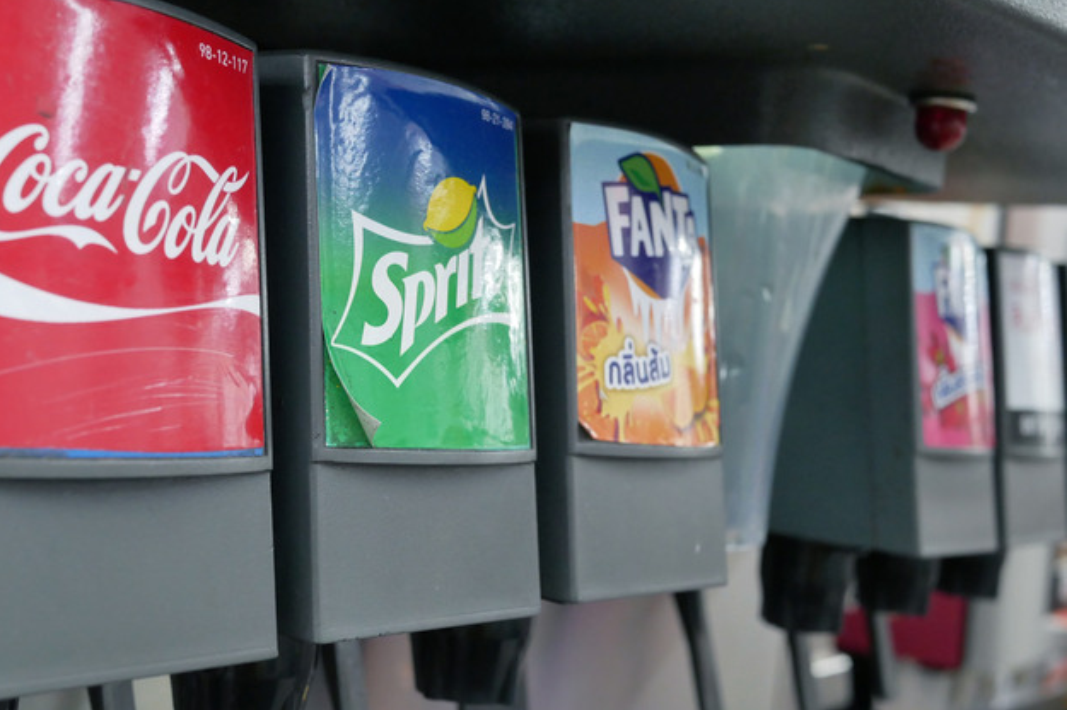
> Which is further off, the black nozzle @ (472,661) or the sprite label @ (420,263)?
The farther one is the black nozzle.
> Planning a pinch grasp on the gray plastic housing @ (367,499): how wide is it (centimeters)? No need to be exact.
Maybe 6 centimeters.
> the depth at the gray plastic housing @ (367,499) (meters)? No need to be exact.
Roughly 0.47 meters from the viewpoint.
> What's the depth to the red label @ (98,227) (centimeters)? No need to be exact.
Roughly 42 centimeters.
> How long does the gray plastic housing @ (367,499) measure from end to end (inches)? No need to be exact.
About 6 inches.
